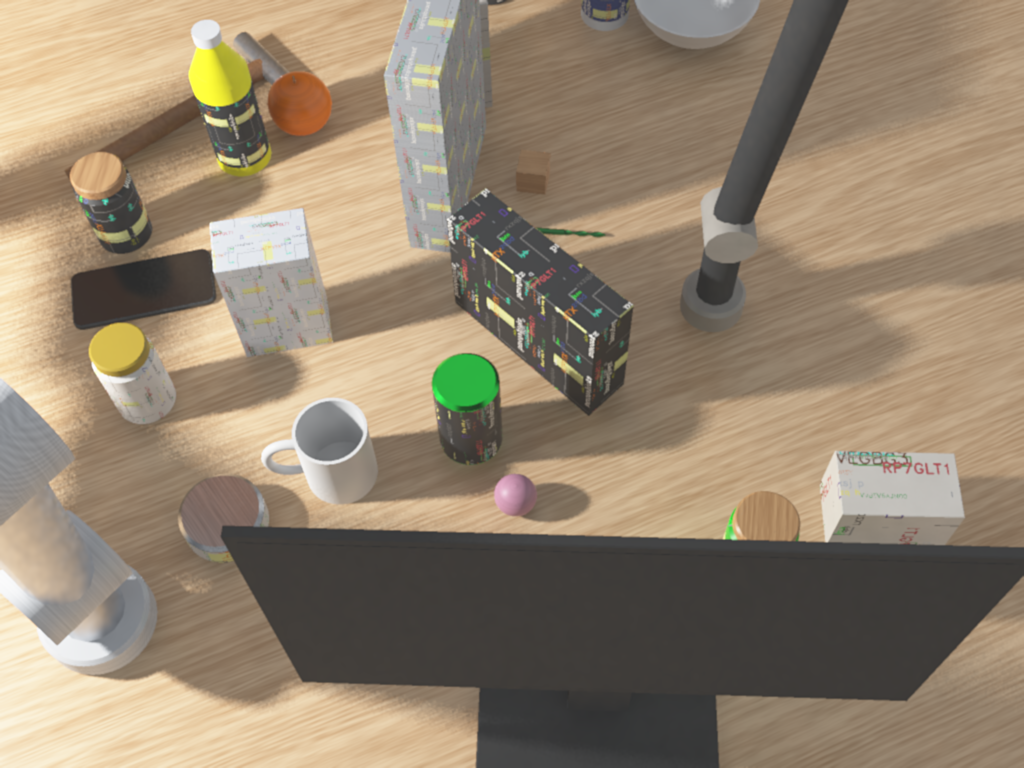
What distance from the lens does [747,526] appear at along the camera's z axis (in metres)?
1.076

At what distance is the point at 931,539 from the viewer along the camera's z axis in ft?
3.935

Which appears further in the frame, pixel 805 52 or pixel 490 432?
pixel 490 432

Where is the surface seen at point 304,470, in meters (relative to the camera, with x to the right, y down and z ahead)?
(-0.206, 0.086, 1.223)

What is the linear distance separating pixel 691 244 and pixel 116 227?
648mm

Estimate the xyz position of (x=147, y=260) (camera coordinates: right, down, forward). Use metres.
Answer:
(-0.416, -0.141, 1.403)

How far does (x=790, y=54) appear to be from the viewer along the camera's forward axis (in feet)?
3.327

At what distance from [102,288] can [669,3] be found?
2.620 ft

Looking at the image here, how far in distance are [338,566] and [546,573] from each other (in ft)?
0.454

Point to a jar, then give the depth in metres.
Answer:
[132, 373], 1.225 metres

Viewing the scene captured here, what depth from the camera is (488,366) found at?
1.192 meters

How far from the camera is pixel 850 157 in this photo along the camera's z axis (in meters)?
1.472

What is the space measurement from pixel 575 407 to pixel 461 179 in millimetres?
293

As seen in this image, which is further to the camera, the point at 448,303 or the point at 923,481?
the point at 448,303

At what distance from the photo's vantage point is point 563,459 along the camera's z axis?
1.276 metres

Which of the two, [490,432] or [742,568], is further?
[490,432]

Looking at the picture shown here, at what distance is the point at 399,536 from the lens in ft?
2.559

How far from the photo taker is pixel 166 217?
1.444 m

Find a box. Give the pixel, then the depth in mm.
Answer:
(539, 301), 1206 mm
